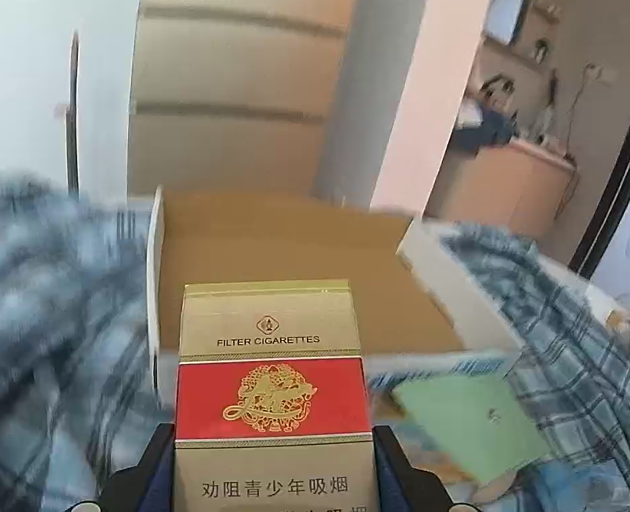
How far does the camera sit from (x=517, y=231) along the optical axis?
173.5 cm

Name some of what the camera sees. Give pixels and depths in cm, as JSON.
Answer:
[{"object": "open cardboard box", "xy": [297, 237], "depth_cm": 37.2}, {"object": "green card", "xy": [469, 423], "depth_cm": 20.1}]

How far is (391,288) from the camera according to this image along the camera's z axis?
13.87 inches

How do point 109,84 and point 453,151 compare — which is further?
point 453,151

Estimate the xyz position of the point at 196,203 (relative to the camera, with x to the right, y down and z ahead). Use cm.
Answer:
(-9.6, -4.5, 32.8)

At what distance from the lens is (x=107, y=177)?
1425 mm

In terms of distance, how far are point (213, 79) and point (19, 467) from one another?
0.963 meters

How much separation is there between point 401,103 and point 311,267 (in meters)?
1.049

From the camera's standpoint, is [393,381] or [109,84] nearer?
[393,381]

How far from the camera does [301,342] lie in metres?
0.121

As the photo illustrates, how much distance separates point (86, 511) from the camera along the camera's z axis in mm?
63

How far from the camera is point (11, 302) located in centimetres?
19.7

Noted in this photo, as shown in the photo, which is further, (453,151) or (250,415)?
(453,151)

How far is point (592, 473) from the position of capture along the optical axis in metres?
0.179

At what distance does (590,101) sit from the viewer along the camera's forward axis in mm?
1663

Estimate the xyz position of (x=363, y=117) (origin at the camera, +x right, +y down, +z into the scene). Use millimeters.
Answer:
(179, -498, 1422)

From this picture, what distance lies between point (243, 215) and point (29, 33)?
4.455 feet

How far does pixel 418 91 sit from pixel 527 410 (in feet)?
3.825
